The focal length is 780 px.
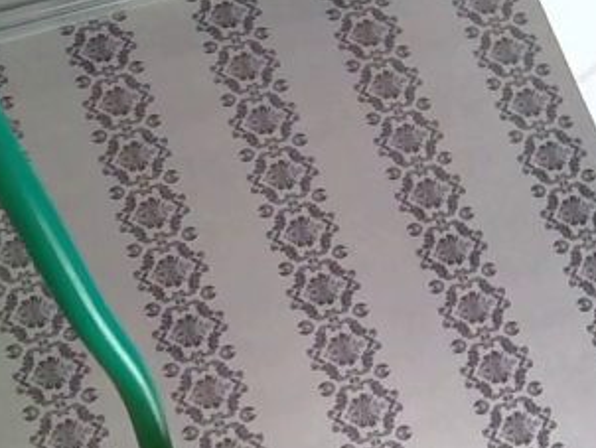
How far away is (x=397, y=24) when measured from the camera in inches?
33.03

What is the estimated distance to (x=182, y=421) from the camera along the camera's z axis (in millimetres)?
702

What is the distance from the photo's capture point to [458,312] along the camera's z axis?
78.0cm

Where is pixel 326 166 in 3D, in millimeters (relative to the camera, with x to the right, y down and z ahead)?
(26, -56, 787)

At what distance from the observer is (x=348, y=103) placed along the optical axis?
2.650 feet

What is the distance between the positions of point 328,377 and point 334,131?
244 millimetres

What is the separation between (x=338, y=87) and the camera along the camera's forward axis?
810 millimetres

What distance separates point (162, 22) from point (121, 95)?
0.296ft

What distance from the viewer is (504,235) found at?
0.808 meters

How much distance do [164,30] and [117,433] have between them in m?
0.402

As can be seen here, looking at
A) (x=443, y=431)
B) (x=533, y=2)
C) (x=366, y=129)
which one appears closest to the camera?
(x=443, y=431)

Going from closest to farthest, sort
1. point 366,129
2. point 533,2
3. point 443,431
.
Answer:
point 443,431
point 366,129
point 533,2

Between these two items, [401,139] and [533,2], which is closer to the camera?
[401,139]

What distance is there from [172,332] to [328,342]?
0.485 ft

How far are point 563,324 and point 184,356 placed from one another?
1.214 feet

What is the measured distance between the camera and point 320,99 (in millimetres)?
803

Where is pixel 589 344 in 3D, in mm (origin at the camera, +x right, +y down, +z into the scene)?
(278, 117, 800)

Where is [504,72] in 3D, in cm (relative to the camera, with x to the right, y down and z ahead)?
(20.9, -15.7, 85.1)

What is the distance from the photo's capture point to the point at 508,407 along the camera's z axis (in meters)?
0.768

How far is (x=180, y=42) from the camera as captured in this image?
0.787 m

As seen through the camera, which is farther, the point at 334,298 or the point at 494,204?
the point at 494,204

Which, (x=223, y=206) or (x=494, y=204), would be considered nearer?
(x=223, y=206)

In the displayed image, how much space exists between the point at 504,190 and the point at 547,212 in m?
0.048
